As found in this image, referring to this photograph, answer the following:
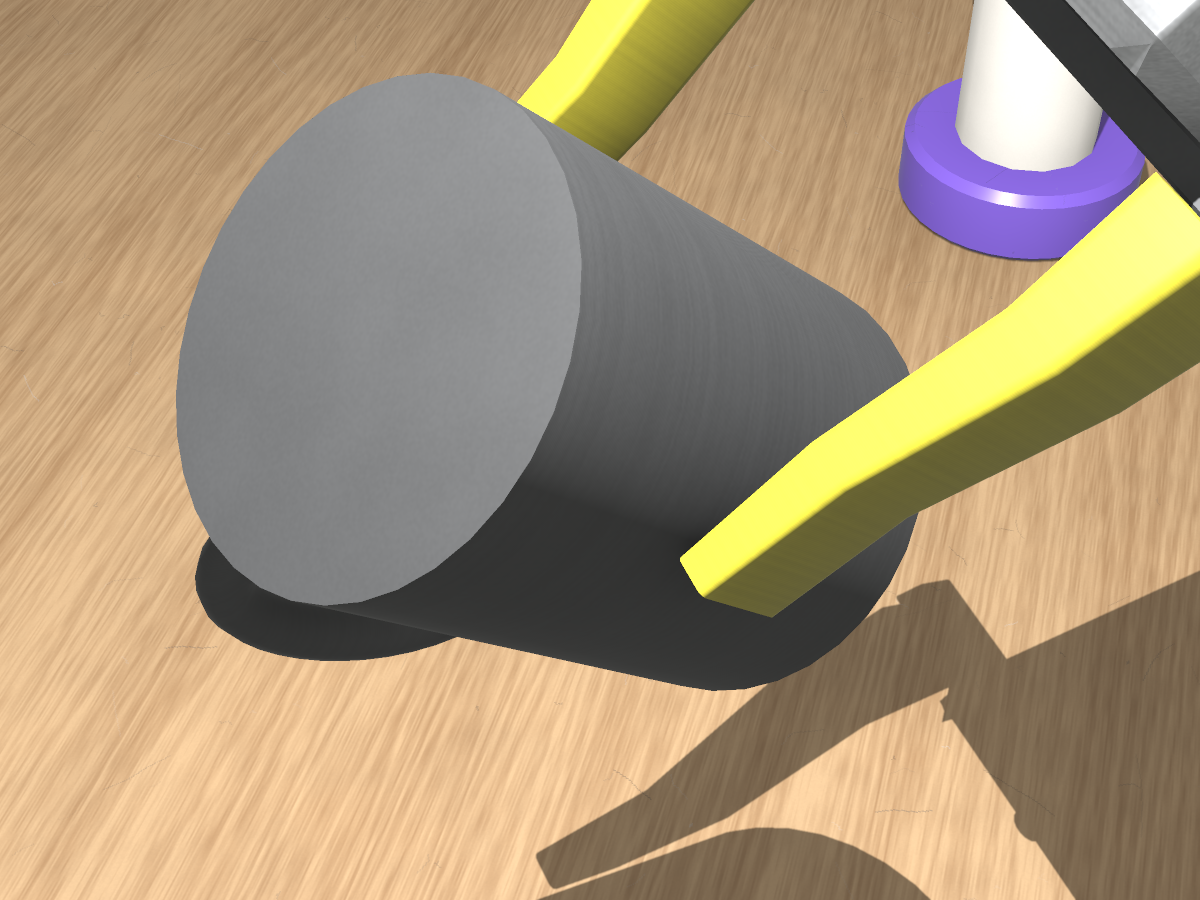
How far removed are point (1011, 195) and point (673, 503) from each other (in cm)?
57.7

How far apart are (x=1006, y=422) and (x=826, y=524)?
29 mm

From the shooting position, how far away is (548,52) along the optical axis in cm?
94.2

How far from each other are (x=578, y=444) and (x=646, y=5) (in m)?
0.087

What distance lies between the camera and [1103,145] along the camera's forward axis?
819mm

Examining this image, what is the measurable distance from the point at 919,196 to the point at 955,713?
282mm

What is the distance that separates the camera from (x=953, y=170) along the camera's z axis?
2.642 ft

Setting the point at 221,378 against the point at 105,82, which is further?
the point at 105,82

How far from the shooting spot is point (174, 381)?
0.758 meters

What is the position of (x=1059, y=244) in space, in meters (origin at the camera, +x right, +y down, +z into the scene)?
(0.202, -0.090, 0.806)

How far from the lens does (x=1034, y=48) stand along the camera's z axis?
76.4 centimetres

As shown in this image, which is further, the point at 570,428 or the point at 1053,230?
the point at 1053,230

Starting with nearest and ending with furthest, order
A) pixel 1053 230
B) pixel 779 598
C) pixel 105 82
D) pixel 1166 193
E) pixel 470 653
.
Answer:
pixel 1166 193
pixel 779 598
pixel 470 653
pixel 1053 230
pixel 105 82

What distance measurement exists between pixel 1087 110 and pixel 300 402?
0.606m

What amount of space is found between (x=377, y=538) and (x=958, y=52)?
762 mm

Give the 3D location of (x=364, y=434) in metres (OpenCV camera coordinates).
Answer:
(-0.032, -0.002, 0.248)

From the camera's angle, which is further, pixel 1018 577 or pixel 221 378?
pixel 1018 577

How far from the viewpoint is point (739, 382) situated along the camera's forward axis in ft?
0.850

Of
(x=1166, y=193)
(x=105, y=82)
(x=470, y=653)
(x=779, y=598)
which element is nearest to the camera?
(x=1166, y=193)

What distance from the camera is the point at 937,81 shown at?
0.921 m

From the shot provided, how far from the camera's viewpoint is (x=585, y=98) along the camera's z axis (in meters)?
0.293

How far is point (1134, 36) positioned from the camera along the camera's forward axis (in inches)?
8.46

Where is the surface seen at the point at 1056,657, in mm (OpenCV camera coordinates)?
(162, 74, 650)
